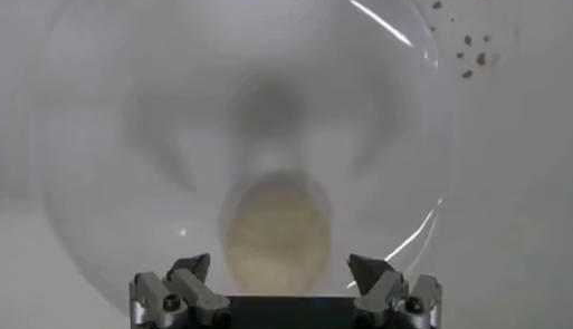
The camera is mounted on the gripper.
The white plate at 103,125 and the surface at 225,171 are 10 cm apart.
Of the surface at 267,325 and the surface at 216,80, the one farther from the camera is the surface at 216,80.
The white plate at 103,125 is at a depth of 27 cm.
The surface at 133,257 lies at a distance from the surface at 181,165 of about 8 cm.
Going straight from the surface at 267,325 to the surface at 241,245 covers 15 cm.
